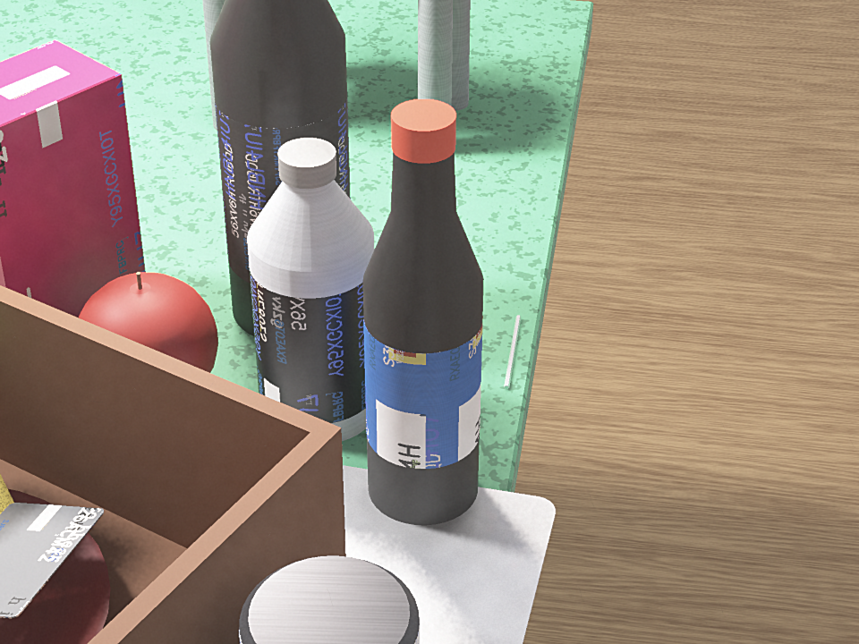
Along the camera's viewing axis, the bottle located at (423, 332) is 31 inches out.
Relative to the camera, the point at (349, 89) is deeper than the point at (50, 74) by 13 inches.
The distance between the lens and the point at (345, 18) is 54 inches.
